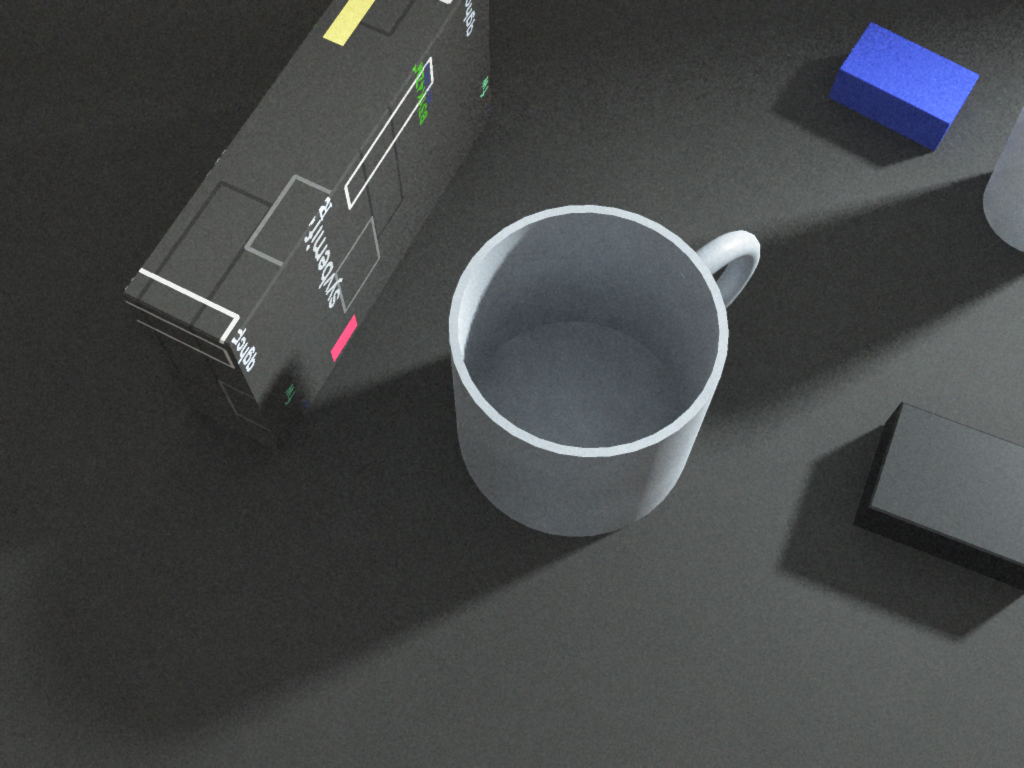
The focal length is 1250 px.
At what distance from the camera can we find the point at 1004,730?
44.7 centimetres

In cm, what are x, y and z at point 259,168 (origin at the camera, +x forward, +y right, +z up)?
(42.2, -8.5, 7.3)

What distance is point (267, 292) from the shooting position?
15.92 inches

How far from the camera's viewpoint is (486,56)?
1.661 ft

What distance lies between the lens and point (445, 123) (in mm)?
495

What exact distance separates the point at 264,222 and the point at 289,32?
0.612ft

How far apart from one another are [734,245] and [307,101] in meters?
0.157

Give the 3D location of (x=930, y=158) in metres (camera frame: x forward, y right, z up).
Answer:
(0.542, 0.182, 0.098)

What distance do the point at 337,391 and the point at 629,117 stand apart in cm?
17.9

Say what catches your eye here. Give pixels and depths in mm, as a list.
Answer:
- mug (588,362): 498 mm
- block (902,85): 532 mm

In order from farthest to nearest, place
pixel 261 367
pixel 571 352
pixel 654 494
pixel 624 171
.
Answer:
1. pixel 624 171
2. pixel 571 352
3. pixel 654 494
4. pixel 261 367

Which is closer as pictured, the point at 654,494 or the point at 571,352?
the point at 654,494

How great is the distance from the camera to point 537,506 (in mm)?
449

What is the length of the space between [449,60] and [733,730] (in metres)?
0.266

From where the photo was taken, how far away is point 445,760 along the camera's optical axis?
1.448 ft

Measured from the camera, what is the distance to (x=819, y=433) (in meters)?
0.491

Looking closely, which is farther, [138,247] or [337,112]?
[138,247]

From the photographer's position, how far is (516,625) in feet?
1.511
